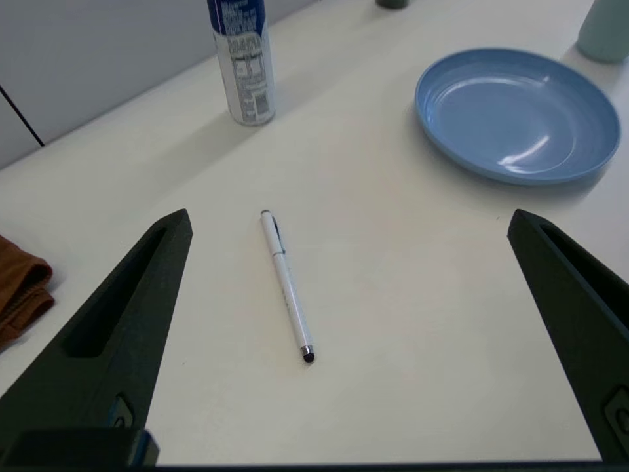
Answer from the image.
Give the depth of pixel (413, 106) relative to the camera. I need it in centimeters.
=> 46.3 cm
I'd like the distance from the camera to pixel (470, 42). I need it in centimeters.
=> 53.1 cm
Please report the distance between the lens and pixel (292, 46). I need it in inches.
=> 20.9 in
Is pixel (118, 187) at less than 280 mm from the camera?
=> no
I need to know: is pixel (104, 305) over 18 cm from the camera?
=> no
